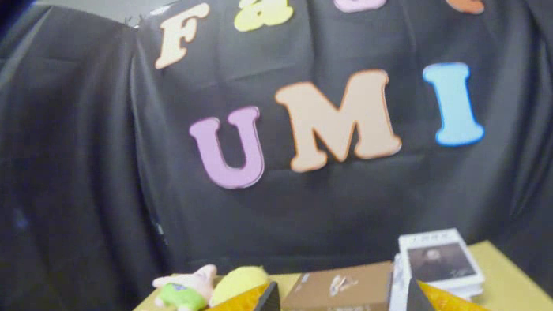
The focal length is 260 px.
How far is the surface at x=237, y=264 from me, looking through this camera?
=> Estimated at 101.5 centimeters.
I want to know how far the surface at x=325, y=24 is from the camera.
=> It's 87.4 centimeters away.
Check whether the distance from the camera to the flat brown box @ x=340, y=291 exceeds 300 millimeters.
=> Yes.
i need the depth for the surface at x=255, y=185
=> The camera is 97.3 centimeters from the surface at x=255, y=185.
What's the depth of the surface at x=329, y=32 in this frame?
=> I'd estimate 86.9 centimeters.
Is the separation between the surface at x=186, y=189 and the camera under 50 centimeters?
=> No.
